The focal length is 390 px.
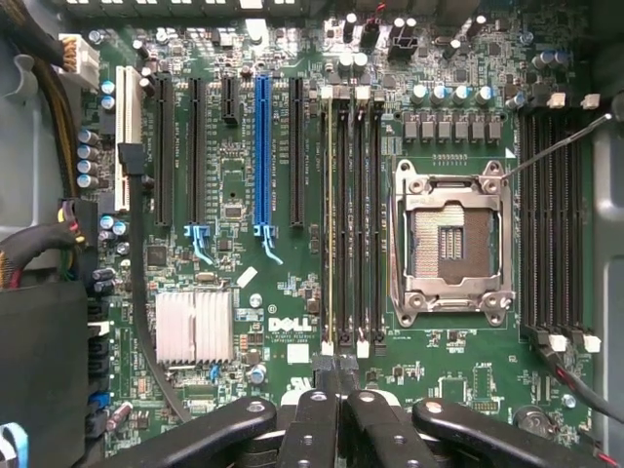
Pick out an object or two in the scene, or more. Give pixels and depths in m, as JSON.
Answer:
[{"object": "open processor socket", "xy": [449, 240], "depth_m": 0.237}]

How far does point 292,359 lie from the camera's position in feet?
0.78

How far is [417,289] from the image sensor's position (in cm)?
23.3

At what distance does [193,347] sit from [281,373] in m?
0.06

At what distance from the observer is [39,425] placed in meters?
0.17

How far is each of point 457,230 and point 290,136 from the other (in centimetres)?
11.9

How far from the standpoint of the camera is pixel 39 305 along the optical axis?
0.18m

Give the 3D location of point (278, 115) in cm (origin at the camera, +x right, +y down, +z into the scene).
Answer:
(-2.0, -7.7, 24.0)

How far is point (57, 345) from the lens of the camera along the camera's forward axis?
0.616 ft

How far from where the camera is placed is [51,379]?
0.18m

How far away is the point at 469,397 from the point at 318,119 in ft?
0.65

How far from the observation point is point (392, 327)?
23.8 centimetres

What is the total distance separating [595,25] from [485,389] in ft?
0.78

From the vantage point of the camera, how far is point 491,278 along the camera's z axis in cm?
23.4

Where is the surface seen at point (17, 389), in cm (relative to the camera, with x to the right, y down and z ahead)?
(-12.6, 6.4, 16.2)
